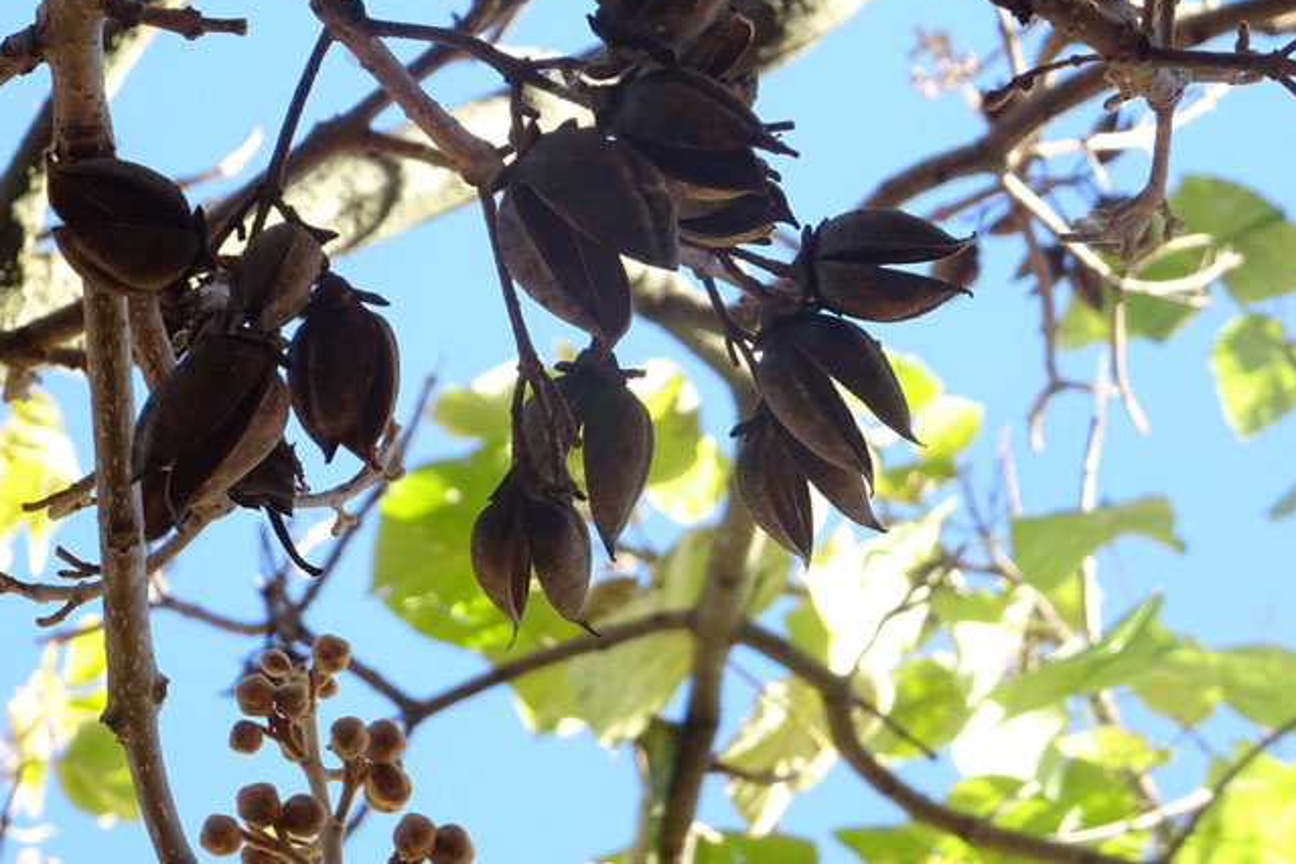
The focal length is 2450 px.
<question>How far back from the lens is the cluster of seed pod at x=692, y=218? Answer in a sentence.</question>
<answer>The depth is 47.1 centimetres.</answer>
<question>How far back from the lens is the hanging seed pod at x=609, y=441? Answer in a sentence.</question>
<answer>The depth is 48.7 centimetres.</answer>
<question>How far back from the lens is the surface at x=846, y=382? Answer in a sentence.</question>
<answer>The depth is 48.2 centimetres.</answer>
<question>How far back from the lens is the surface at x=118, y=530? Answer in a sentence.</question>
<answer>The depth is 48.3 centimetres.</answer>
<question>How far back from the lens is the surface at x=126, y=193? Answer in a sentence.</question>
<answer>The depth is 47.3 centimetres.</answer>
